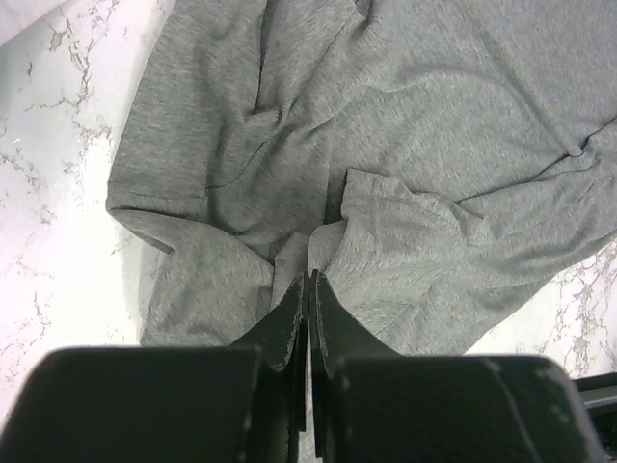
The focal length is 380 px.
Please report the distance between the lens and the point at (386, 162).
300 mm

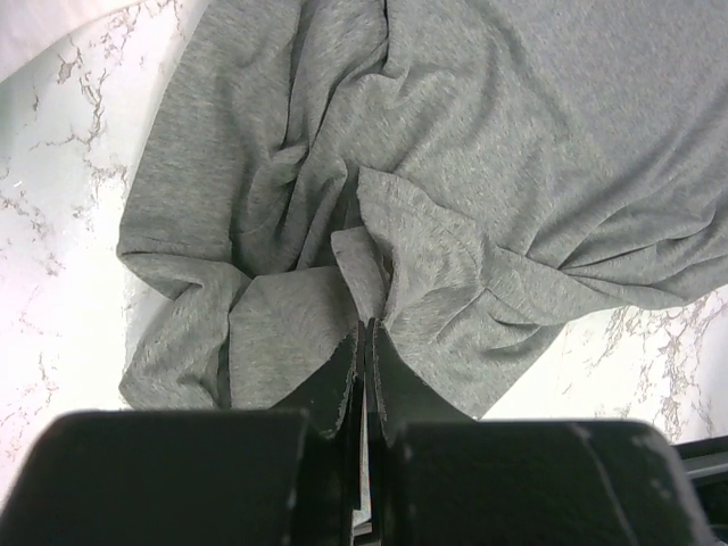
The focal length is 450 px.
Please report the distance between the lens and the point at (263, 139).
260 mm

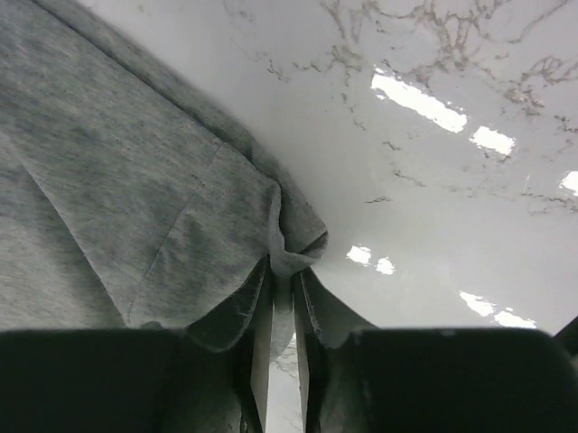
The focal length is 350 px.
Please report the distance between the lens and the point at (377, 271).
150 mm

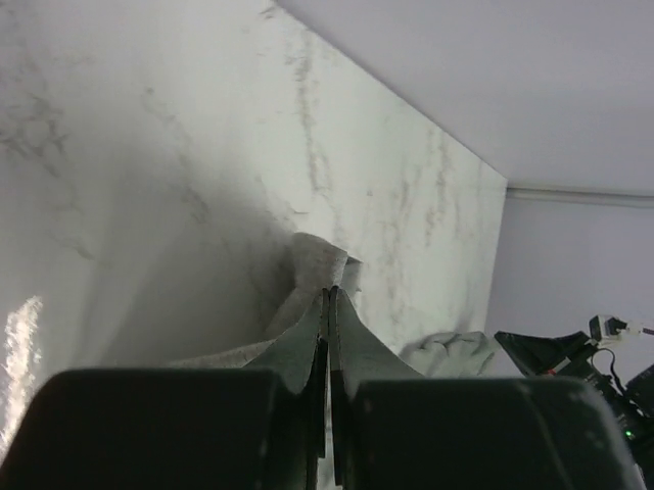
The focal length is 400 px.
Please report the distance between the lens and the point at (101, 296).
168 mm

